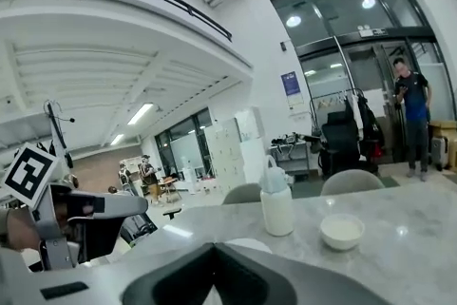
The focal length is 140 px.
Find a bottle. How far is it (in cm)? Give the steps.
Position in the image: (276, 197)
Edge pixels: (260, 198), (290, 193)
Size in pixels = sqrt((290 - 260)^2 + (198 - 193)^2) = 30 px
Real size: about 7.9 cm
Distance from the camera = focal length * real size / size in pixels = 140 * 7.9 / 30 = 36.9 cm
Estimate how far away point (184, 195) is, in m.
4.60
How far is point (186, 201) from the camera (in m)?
3.90
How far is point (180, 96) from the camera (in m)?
3.46
